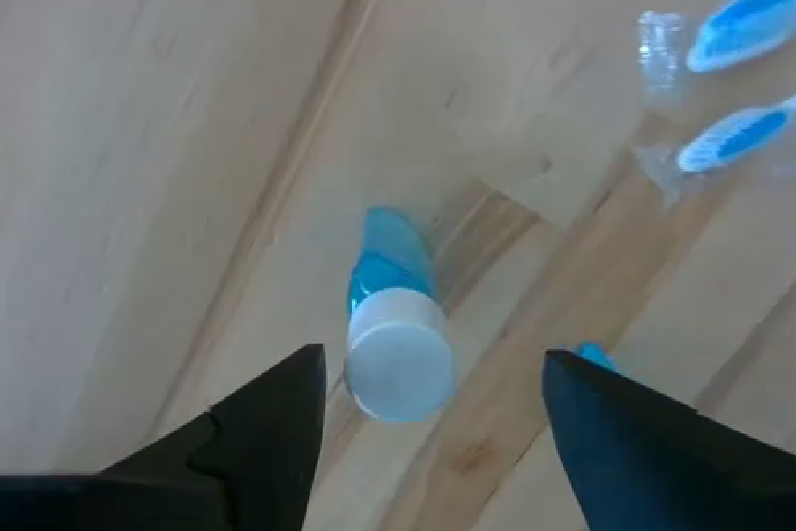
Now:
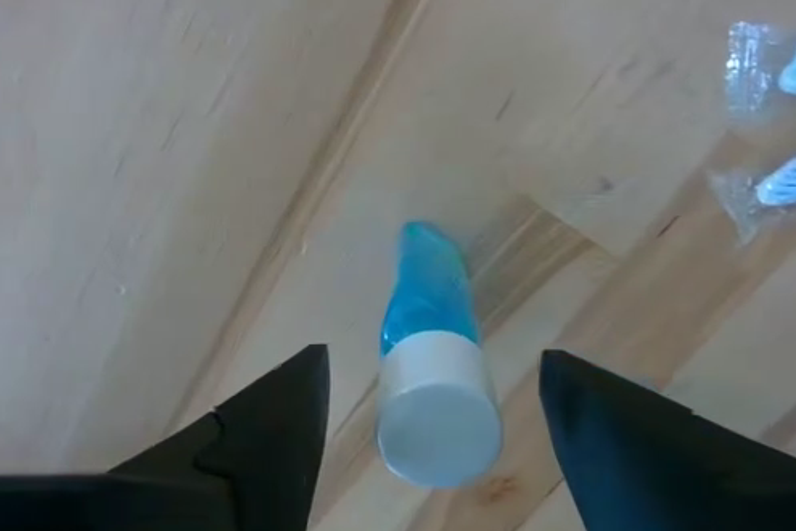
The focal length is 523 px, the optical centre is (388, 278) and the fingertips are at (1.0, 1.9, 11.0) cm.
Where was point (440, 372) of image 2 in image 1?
[400, 317]
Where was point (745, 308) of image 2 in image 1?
[678, 267]
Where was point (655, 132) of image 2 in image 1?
[584, 113]
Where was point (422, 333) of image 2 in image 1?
[383, 291]
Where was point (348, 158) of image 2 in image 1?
[311, 153]
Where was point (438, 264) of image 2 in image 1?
[399, 241]
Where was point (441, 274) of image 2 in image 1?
[402, 248]
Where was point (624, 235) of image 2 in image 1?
[567, 208]
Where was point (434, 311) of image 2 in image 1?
[396, 275]
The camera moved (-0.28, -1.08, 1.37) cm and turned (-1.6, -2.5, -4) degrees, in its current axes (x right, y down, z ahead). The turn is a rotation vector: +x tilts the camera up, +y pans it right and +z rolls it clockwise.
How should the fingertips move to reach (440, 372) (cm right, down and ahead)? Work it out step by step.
Match in image 1: (400, 317)
Lens distortion: small
Corrected for the turn = (400, 317) rotated by (1.6, 2.5, 4) degrees = (421, 304)
Shift in y = 304 - 372 = -68 px
Pixels from centre = 304 - 278 = 26 px
Depth = (focal length × move down - pixels from centre × move ahead) / shift = (523 × (-1.08) - 26 × 1.37) / (-68) = (-564.84 - 35.62) / (-68) = -600.46 / (-68) = 8.8 cm
Right of the camera = (x - centre x) × depth / focal length = (440 - 388) × 8.8 / 523 = 0.9 cm
Down from the camera = (y - centre y) × depth / focal length = (372 - 278) × 8.8 / 523 = 1.6 cm
From the fingertips = (right, down, depth) - fingertips = (0.9, 1.6, 8.8) - (1.0, 1.9, 11.0) = (-0.1, -0.3, -2.2) cm
Between the fingers? maybe
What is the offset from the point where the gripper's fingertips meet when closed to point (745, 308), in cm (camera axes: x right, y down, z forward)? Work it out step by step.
Match in image 1: (678, 267)
Lens distortion: small
Corrected for the turn = (678, 267) rotated by (1.6, 2.5, 4) degrees = (709, 274)
Shift in x = 709 - 745 = -36 px
Pixels from centre = 709 - 388 = 321 px
Depth = (focal length × move right - pixels from centre × move ahead) / shift = (523 × (-0.28) - 321 × 1.37) / (-36) = (-146.44 - 439.77) / (-36) = -586.21 / (-36) = 16.3 cm
Right of the camera ≈ 11.3 cm
Down from the camera ≈ 0.9 cm
From the fingertips = (right, down, depth) - fingertips = (11.3, 0.9, 16.3) - (1.0, 1.9, 11.0) = (10.3, -1.0, 5.3) cm
Between the fingers? no
